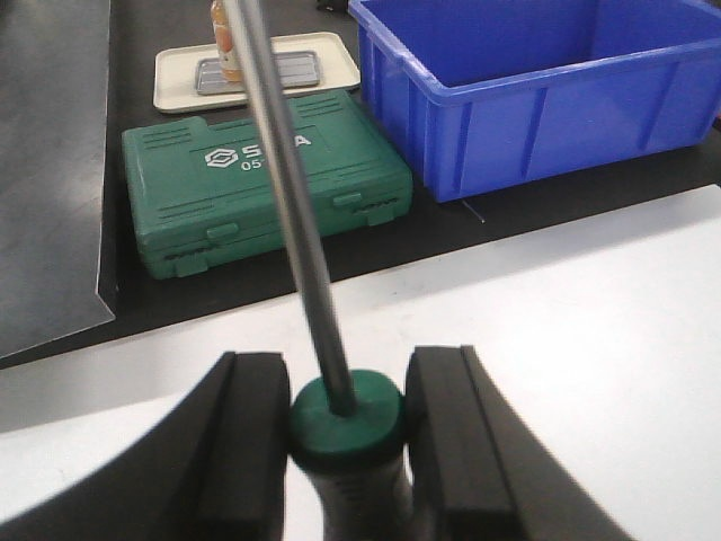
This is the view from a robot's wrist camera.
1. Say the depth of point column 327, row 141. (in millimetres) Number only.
750
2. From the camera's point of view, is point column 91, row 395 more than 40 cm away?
yep
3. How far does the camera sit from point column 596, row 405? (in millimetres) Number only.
568
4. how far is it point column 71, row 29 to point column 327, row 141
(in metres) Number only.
0.82
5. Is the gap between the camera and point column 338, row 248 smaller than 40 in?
yep
